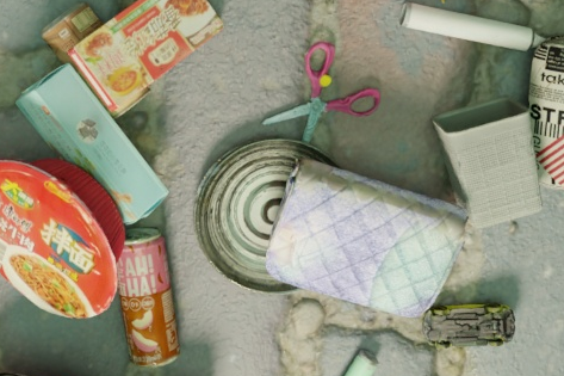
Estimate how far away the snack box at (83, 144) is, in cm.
114.2
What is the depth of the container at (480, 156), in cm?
117.3
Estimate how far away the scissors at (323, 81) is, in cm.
118.4
